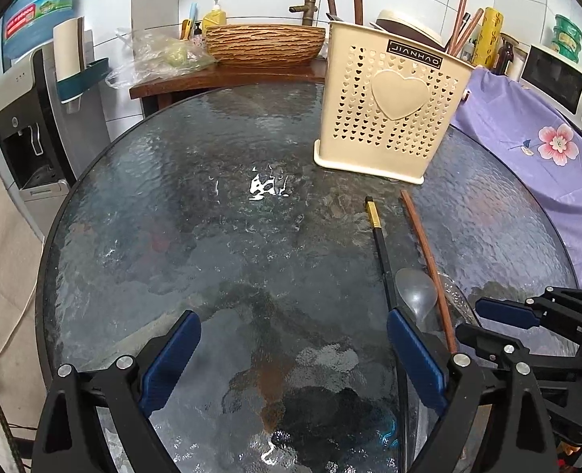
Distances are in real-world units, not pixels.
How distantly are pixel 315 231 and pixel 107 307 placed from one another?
173mm

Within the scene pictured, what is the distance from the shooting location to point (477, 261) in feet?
0.626

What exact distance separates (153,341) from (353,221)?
0.177m

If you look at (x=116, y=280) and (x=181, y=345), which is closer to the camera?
(x=181, y=345)

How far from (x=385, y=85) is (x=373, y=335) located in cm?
20.4

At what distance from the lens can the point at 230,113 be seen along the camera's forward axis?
13.82 inches

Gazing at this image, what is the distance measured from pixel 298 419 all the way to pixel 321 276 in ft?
0.321

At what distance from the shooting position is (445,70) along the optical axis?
0.151 metres

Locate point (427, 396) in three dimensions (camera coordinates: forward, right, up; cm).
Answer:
(6.2, 4.7, -5.5)

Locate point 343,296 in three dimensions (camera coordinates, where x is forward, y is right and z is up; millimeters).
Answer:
(161, 35, -41)

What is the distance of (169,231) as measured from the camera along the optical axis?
0.612 feet

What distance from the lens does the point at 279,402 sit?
0.375 feet

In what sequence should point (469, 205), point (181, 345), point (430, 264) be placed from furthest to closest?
point (469, 205)
point (430, 264)
point (181, 345)

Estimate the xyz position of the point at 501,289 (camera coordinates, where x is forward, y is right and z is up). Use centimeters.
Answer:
(17.1, 20.6, -5.0)

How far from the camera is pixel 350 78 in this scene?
0.179m

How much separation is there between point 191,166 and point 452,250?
0.927ft

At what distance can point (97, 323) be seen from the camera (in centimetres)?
12.7

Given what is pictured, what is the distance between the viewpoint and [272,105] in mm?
383

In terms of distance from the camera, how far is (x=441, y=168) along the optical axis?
0.299 m

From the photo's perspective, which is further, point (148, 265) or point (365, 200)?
point (365, 200)

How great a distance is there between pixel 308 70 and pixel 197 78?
32.4 cm

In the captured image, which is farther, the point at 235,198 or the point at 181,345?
the point at 235,198

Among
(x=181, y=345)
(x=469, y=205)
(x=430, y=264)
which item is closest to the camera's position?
(x=181, y=345)
